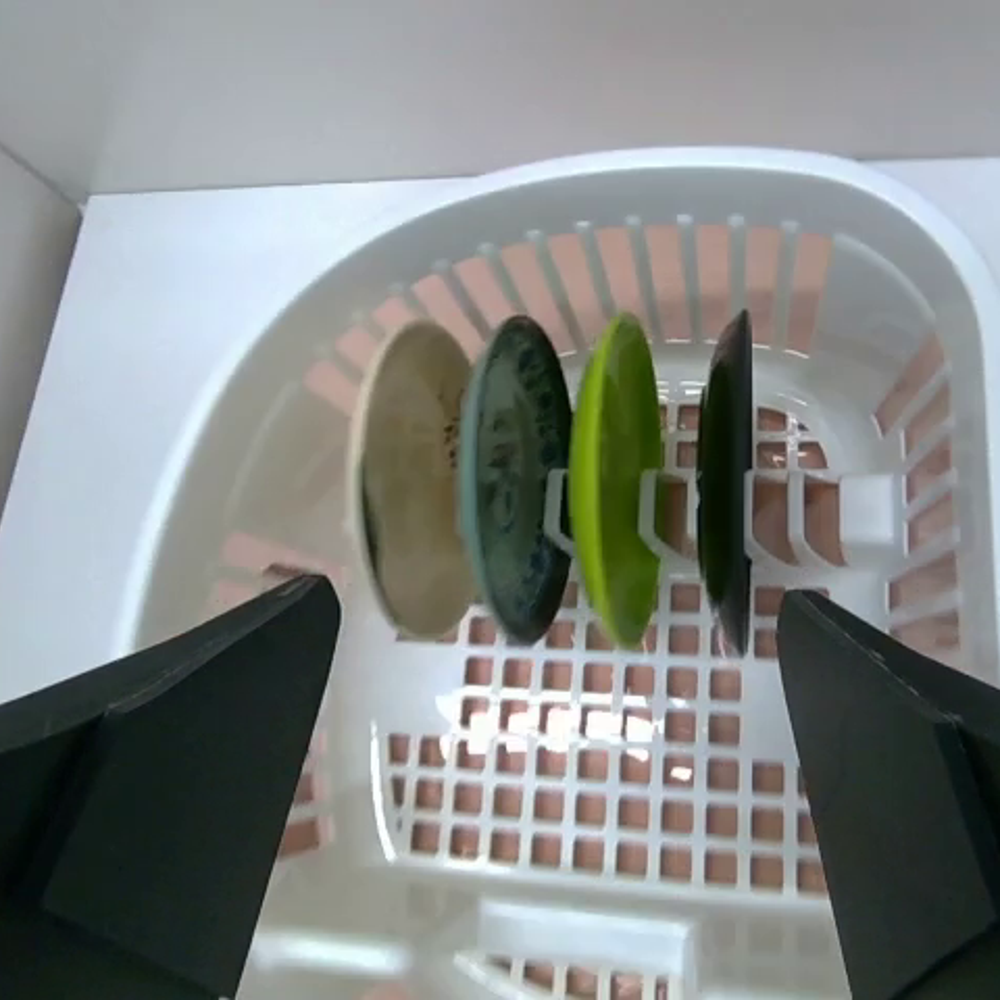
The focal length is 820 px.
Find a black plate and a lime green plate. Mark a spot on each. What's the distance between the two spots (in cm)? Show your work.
Black plate: at (726, 401), depth: about 30.5 cm
Lime green plate: at (615, 432), depth: about 32.9 cm
Difference across the image: about 4.1 cm
Depth difference = 32.9 - 30.5 = 2.4 cm
Total distance = sqrt(difference across the image^2 + depth difference^2) = sqrt(4.1^2 + 2.4^2) = 4.8 cm
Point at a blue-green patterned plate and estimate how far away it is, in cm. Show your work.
Location: (517, 405)
Opposite edges: (514, 317), (514, 640)
Apparent span = 640 - 317 = 323 px
Real span: about 13.9 cm
Distance from the camera = focal length * real span / apparent span = 820 * 13.9 / 323 = 35.3 cm
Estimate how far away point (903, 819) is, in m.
0.090
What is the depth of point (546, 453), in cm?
40.6
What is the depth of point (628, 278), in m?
0.390
